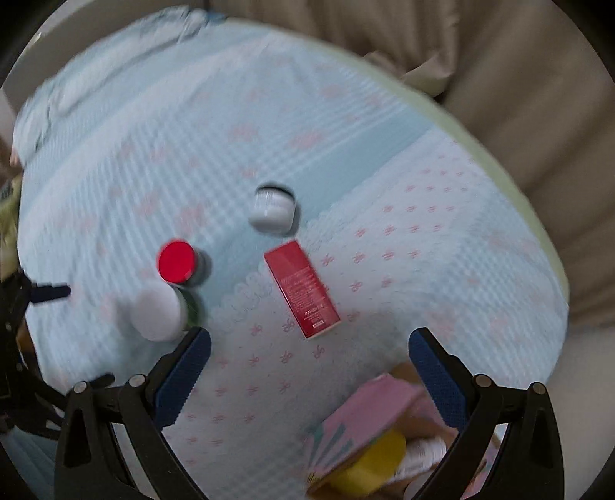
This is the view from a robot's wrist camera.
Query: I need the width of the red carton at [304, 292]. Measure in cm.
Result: 4.0 cm
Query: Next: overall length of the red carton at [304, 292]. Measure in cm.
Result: 9.9 cm
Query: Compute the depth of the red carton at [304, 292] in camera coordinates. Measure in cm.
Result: 23.7 cm
